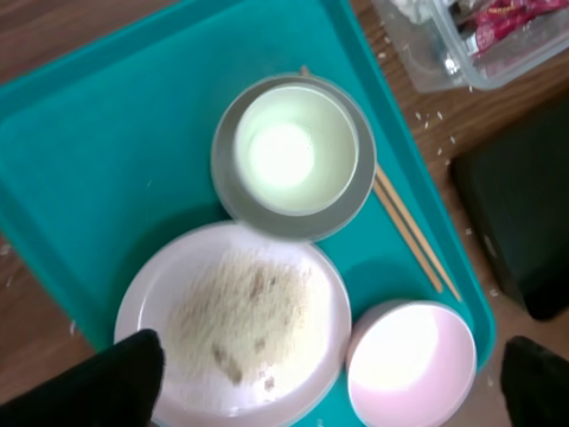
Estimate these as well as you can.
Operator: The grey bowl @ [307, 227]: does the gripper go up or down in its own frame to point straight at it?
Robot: Down.
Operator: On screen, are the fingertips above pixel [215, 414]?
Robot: Yes.
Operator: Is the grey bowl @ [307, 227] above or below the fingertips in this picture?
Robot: Above.
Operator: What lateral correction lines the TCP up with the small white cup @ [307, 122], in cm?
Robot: 1.6 centimeters to the left.
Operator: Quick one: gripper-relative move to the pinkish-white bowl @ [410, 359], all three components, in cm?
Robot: 7.5 centimeters to the right / 21.9 centimeters down / 20.3 centimeters forward.
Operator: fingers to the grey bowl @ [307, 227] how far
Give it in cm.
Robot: About 19.8 centimeters.
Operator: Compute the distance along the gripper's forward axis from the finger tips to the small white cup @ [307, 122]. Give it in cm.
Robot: About 17.1 centimeters.
